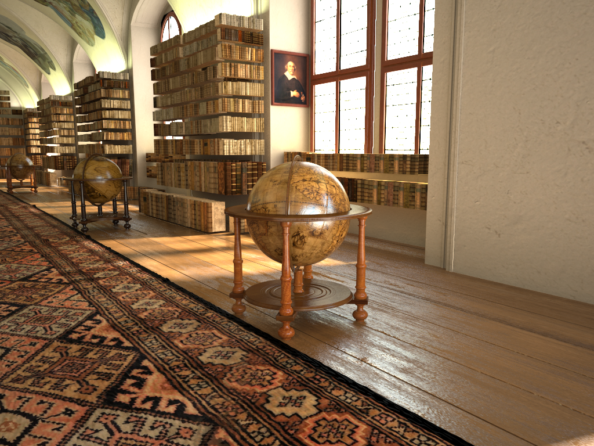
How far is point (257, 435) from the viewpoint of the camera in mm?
2650

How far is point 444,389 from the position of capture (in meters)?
3.22

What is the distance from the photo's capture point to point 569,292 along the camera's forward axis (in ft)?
17.0

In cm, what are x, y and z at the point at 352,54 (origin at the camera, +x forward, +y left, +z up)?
(893, -97, 310)

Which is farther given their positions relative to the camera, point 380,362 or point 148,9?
point 148,9

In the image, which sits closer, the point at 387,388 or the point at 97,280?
the point at 387,388

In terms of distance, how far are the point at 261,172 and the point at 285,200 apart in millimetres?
5632

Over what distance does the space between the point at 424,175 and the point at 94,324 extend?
17.6 feet

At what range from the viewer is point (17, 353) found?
374 cm

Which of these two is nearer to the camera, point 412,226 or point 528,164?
point 528,164

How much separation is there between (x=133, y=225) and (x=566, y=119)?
26.6 ft

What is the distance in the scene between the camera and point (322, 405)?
9.74 feet

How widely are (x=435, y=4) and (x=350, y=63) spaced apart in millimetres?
2789

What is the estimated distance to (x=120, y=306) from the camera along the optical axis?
4.87 metres

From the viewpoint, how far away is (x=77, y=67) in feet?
72.2

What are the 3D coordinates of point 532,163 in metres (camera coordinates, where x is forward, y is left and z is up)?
(5.40, -2.47, 0.73)

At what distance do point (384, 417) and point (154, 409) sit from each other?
1295mm

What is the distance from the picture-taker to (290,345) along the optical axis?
395 centimetres

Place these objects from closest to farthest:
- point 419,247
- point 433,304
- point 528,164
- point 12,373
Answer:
point 12,373
point 433,304
point 528,164
point 419,247

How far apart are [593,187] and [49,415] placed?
4906 mm

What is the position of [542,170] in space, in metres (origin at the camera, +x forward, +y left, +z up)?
(5.32, -2.53, 0.65)

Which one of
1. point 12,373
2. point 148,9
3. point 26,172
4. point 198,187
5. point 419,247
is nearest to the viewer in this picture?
point 12,373

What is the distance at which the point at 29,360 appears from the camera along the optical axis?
11.8ft
